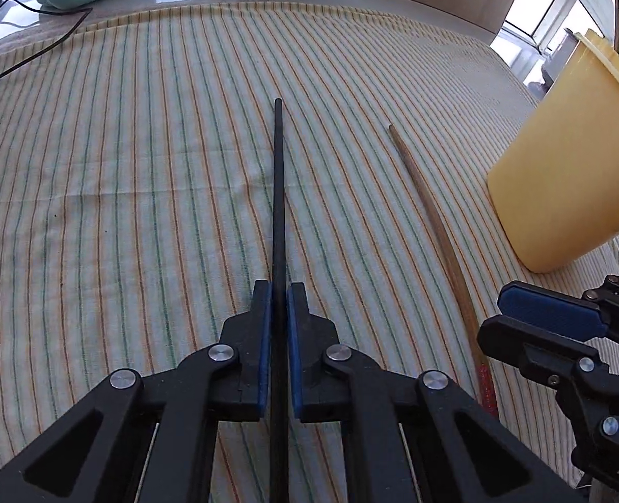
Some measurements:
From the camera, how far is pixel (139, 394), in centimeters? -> 6.6
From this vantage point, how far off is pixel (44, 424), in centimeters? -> 7.5
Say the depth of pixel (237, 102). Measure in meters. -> 0.174
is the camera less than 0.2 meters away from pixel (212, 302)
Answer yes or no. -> Yes.
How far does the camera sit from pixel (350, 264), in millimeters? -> 149
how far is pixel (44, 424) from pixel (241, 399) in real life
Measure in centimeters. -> 8.9
